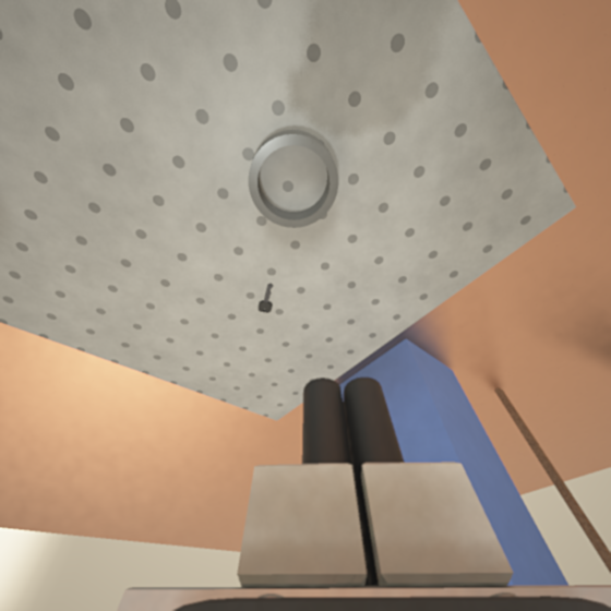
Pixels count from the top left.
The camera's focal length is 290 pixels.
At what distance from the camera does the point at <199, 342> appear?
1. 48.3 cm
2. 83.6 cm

1

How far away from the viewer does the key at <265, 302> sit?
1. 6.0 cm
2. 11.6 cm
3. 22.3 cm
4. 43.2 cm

4

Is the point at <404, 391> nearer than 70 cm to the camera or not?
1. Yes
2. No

2

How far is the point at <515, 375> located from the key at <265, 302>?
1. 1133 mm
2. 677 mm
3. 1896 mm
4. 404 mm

3

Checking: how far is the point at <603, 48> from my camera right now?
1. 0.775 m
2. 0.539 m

1

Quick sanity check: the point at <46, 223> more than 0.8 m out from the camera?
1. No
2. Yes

1

